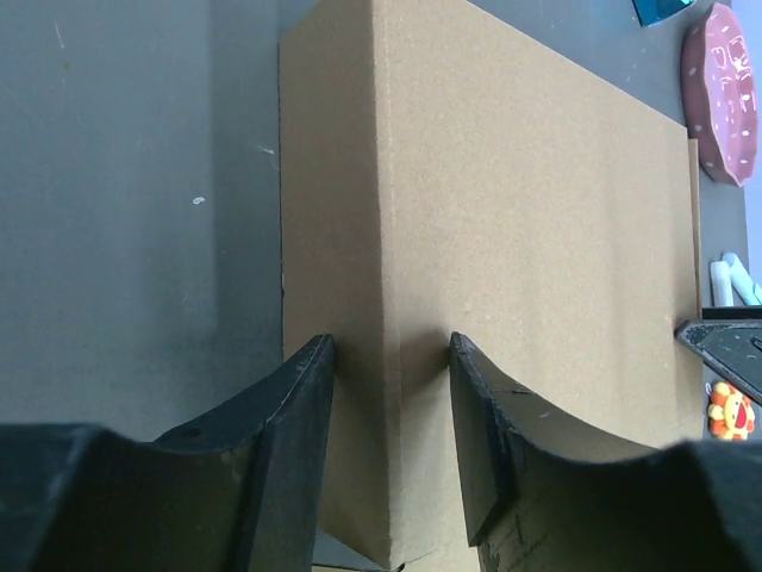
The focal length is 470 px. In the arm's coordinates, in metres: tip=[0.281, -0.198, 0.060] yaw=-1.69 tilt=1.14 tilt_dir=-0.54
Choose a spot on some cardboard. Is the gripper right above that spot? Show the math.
Cardboard: pixel (482, 191)
Spot straight below the gripper: (389, 346)
Error right in the image ≈ 0.032 m
Error up in the image ≈ 0.054 m
Image right, in the arm's axes = (cos(yaw), sin(yaw)) = (cos(-1.69), sin(-1.69)) = (-0.119, -0.993)
Image up, in the arm's axes = (-sin(yaw), cos(yaw)) = (0.993, -0.119)
Move = error right * image right + error up * image up = 0.032 * (-0.119, -0.993) + 0.054 * (0.993, -0.119) = (0.050, -0.038) m
New position = tip + move = (0.281, -0.198) + (0.050, -0.038) = (0.331, -0.236) m
Length of the move = sqrt(0.050^2 + (-0.038)^2) = 0.063 m
Lined up (within 0.02 m)? 0.063 >= 0.02, so no
